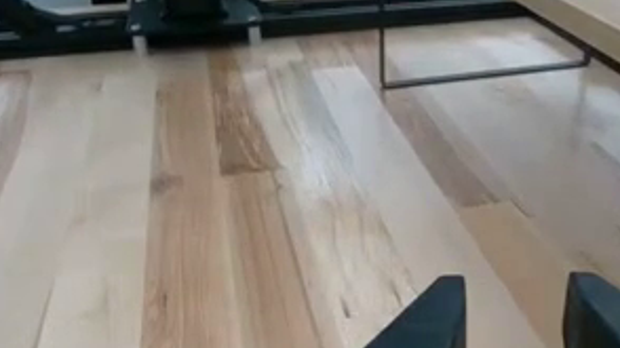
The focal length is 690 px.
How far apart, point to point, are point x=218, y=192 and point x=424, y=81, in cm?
23.5
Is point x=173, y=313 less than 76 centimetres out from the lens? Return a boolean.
true
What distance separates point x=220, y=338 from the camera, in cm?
32.9
